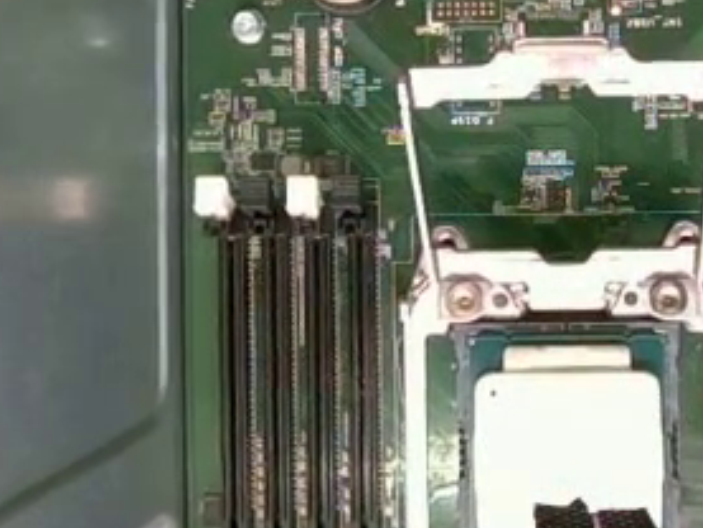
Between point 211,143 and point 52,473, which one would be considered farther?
point 211,143

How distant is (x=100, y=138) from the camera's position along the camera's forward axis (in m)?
0.21

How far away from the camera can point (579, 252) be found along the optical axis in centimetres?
22.8

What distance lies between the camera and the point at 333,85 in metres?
0.24

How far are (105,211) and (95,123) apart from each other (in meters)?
0.02

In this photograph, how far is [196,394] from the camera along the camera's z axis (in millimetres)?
252

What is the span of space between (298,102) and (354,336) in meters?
0.06

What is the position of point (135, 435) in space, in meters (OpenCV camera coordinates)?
(-0.045, 0.036, 0.232)

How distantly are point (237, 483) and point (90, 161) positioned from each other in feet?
0.28

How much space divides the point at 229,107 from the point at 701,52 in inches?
4.40

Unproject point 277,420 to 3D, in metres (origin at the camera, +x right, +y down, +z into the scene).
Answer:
(-0.016, 0.036, 0.245)

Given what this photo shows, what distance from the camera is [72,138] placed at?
0.665 ft

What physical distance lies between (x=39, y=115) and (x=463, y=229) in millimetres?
94

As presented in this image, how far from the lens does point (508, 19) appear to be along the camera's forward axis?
22.8cm

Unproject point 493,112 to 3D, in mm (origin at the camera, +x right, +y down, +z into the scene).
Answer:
(33, -35, 230)

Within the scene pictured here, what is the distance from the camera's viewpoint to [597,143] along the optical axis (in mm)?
225

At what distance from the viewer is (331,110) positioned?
0.24m

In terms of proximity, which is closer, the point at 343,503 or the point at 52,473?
the point at 52,473

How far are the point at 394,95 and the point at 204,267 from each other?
0.06 m

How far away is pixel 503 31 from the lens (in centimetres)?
22.8
